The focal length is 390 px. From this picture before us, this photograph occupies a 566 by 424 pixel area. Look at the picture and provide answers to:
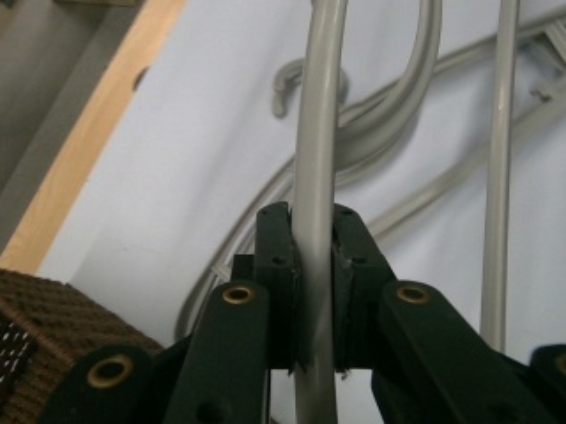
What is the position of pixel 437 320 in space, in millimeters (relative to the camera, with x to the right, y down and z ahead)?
(26, 18, 66)

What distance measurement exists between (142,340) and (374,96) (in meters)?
0.28

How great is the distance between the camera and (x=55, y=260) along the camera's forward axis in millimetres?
393

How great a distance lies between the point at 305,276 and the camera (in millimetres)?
85

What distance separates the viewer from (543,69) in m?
0.30

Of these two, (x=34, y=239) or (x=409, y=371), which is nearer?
(x=409, y=371)

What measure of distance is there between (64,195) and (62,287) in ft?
0.48

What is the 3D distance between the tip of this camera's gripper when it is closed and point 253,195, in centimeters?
23.3

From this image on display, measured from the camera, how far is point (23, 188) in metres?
1.38

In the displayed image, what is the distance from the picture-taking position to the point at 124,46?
1.660 feet

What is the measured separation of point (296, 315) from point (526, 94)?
30.1 cm

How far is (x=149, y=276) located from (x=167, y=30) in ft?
1.07

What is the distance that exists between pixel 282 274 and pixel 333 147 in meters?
0.03

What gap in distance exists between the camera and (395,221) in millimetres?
275

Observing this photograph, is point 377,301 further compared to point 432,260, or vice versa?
point 432,260

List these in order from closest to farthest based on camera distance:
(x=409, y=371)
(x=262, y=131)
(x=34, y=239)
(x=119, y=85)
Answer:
(x=409, y=371)
(x=262, y=131)
(x=34, y=239)
(x=119, y=85)

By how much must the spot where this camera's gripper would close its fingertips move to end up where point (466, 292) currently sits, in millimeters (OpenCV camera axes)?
(119, 47, 151)

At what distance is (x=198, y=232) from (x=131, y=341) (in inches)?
4.25

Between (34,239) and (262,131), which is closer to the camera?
(262,131)

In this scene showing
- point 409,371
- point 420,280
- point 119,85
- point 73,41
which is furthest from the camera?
point 73,41

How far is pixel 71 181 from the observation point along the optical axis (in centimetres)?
45.3

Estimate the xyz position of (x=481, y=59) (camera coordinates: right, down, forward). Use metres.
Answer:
(0.161, -0.124, 0.317)

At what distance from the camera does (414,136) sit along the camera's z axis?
31.3cm

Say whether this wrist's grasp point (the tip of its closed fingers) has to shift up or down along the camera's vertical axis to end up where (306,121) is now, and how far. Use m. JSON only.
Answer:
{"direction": "up", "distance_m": 0.028}

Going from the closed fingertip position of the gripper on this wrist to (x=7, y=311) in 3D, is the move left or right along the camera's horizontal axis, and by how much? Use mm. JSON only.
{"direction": "left", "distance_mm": 177}

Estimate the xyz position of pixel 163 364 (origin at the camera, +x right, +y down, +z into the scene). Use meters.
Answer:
(-0.020, 0.026, 0.064)

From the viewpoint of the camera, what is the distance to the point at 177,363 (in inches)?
2.64
